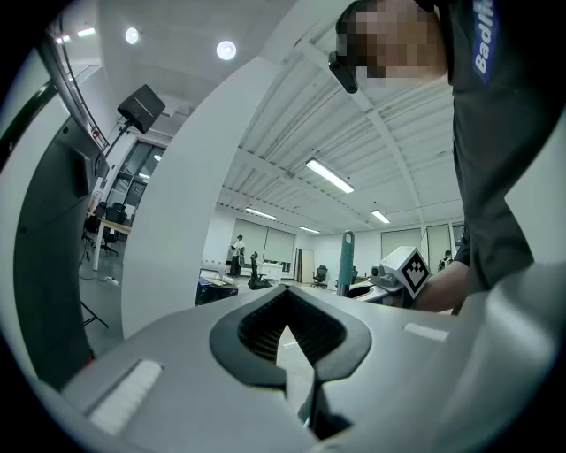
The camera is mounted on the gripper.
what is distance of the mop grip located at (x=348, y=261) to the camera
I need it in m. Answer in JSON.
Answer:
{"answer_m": 0.199}
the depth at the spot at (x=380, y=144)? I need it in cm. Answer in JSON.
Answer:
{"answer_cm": 162.1}
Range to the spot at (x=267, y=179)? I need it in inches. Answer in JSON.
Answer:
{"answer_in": 122.9}
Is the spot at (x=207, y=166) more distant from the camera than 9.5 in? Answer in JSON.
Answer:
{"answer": true}
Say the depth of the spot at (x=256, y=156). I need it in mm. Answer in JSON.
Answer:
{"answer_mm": 2394}
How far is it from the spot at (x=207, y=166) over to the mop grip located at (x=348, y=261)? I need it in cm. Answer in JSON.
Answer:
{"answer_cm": 49.7}
